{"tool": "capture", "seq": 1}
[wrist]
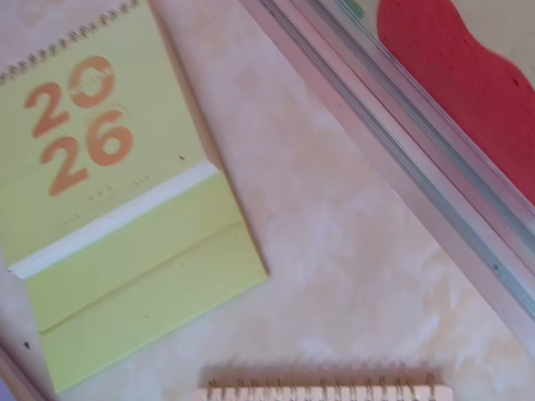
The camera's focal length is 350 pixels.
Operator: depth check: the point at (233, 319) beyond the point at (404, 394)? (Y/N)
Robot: Y.
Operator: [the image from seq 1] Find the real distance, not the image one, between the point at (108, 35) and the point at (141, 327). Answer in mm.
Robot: 198
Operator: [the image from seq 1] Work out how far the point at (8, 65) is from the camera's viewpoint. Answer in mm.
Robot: 335
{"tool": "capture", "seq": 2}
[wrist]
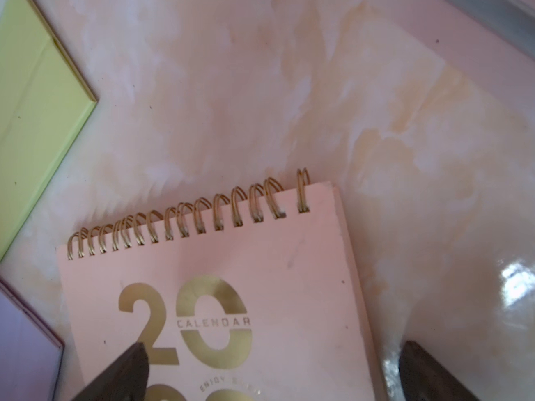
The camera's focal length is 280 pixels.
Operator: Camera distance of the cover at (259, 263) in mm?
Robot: 99
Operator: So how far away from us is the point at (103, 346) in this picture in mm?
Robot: 141
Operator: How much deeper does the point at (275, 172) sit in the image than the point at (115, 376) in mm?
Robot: 26
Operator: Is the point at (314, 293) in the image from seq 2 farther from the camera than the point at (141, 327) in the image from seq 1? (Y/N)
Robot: N.
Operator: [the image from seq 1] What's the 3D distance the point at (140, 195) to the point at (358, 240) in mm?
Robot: 145
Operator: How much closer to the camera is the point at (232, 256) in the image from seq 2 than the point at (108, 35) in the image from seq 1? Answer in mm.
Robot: 194
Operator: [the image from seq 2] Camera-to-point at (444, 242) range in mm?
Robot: 87
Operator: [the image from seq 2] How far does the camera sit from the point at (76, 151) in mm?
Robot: 148
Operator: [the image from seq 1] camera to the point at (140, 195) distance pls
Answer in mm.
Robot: 254
